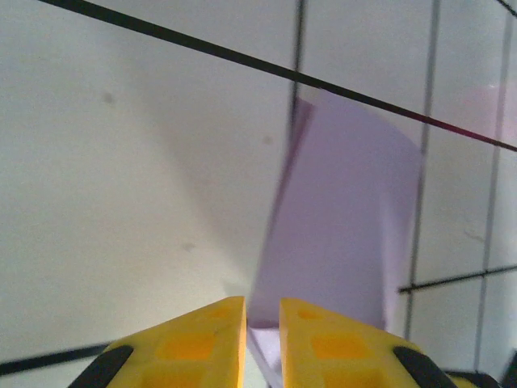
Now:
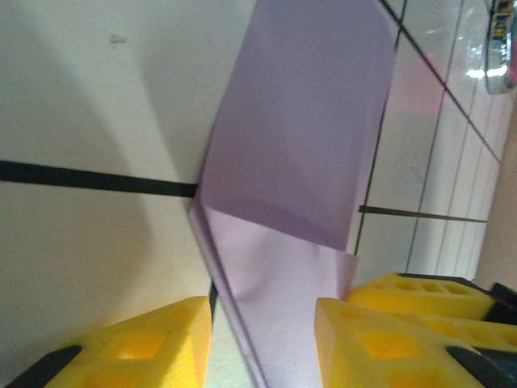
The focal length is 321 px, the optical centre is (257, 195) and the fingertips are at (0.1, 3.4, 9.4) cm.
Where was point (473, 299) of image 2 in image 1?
out of view
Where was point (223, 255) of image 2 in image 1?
[272, 365]
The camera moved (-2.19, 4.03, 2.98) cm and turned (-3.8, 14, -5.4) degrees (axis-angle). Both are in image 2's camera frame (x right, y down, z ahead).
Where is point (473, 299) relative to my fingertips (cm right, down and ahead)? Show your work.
Match in image 1: out of view, so can't triangulate
Depth by eye ≈ 13.9 cm
Right of the camera ≈ 9.5 cm
Down from the camera ≈ 4.6 cm
Offset = (right, down, depth) − fingertips = (9.5, 4.6, 13.9) − (0.1, 3.4, 9.4) = (9.4, 1.2, 4.5) cm
Between the fingers? no
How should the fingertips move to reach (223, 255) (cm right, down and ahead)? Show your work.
Match in image 1: (272, 365)
Lens distortion: small
Corrected for the turn = (272, 365) rotated by (3.8, -14, 5.4) degrees = (178, 339)
Shift in y = 339 − 255 = 84 px
Pixels from centre = 339 − 195 = 144 px
Depth = (focal length × move down − pixels from centre × move ahead) ÷ shift = (321 × 4.03 − 144 × 2.98) ÷ 84 = (1293.63 − 429.12) ÷ 84 = 864.51 ÷ 84 = 10.3 cm
Right of the camera = (x − centre x) × depth ÷ focal length = (223 − 257) × 10.3 ÷ 321 = -1.1 cm
Down from the camera = (y − centre y) × depth ÷ focal length = (255 − 195) × 10.3 ÷ 321 = 1.9 cm
Offset = (right, down, depth) − fingertips = (-1.1, 1.9, 10.3) − (0.1, 3.4, 9.4) = (-1.2, -1.5, 0.9) cm
Between the fingers? maybe
